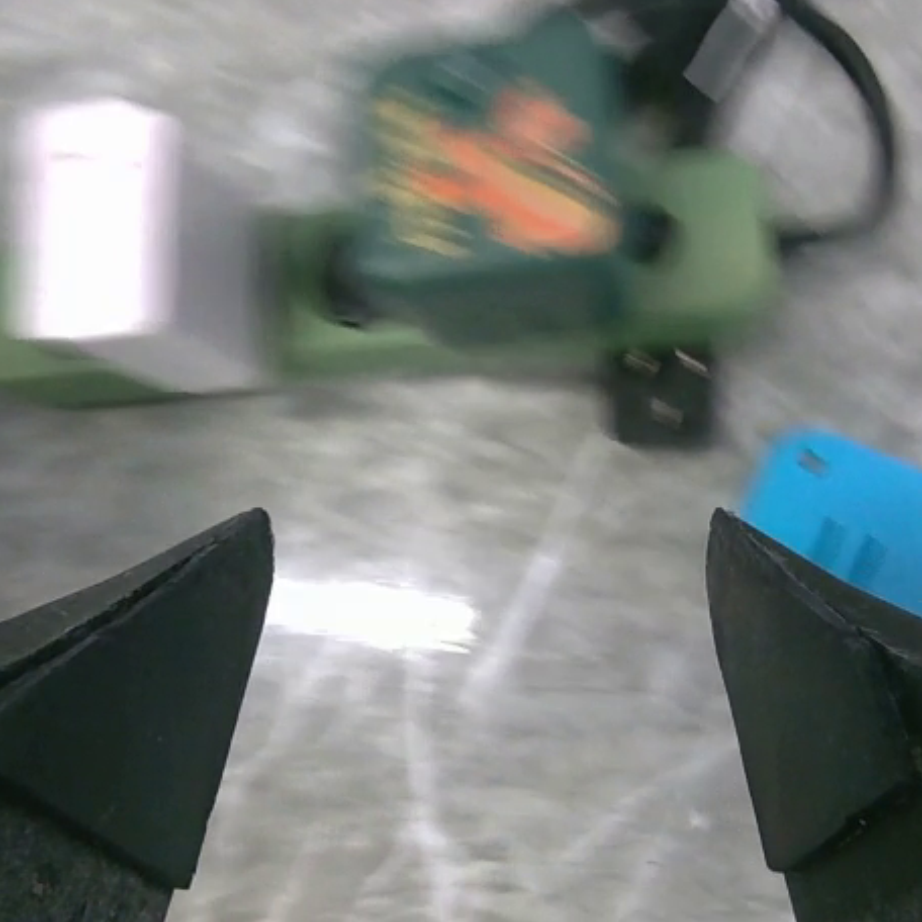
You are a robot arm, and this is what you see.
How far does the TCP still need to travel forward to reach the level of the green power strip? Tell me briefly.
8.7 centimetres more.

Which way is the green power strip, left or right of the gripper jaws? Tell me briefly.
Right, I think.

